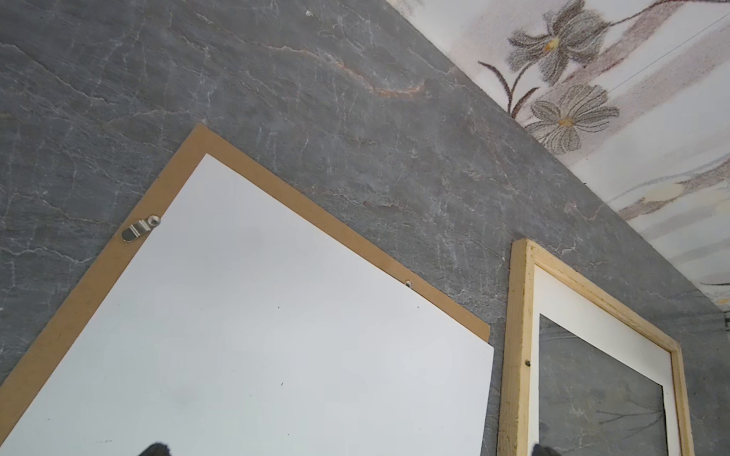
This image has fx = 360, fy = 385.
Between the metal turn clip at (140, 228) and the spot at pixel (346, 181), the object deeper in the scene is the spot at pixel (346, 181).
Between the spot at pixel (71, 10) and the spot at pixel (589, 12), the object deeper in the scene is the spot at pixel (589, 12).
Between the spot at pixel (93, 390) and the spot at pixel (413, 21), the object deeper in the scene is the spot at pixel (413, 21).
Between the spot at pixel (151, 346) and the spot at pixel (477, 294), the object deeper in the scene is the spot at pixel (477, 294).
The metal turn clip at (140, 228) and the spot at pixel (93, 390) sit about eighty-seven millimetres from each other.
